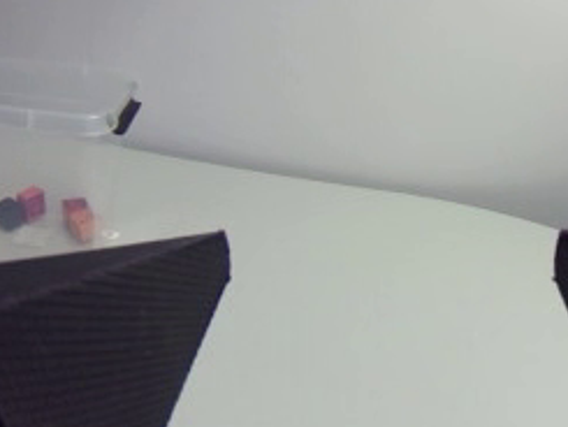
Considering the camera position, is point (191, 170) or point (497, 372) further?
point (191, 170)

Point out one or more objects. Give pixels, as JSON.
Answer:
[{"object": "container", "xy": [3, 100]}]

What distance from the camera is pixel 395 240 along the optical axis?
2.188ft

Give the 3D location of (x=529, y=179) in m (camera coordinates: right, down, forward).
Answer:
(0.395, -0.046, 0.789)

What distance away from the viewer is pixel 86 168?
45.1 cm

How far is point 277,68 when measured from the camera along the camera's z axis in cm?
76.7

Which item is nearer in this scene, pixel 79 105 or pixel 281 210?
pixel 79 105

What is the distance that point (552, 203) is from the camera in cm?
80.2

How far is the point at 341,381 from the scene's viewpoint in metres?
0.43

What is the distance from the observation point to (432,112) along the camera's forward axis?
2.505ft

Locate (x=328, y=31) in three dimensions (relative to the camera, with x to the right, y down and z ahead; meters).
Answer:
(0.060, -0.263, 0.732)

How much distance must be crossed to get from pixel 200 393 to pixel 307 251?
0.26 m

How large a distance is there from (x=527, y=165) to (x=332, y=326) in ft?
1.57

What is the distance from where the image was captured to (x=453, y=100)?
750 millimetres

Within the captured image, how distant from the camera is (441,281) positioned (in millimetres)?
580

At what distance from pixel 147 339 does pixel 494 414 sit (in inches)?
15.62

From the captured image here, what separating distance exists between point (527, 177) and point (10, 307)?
85.0 cm

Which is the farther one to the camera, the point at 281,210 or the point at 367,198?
the point at 367,198
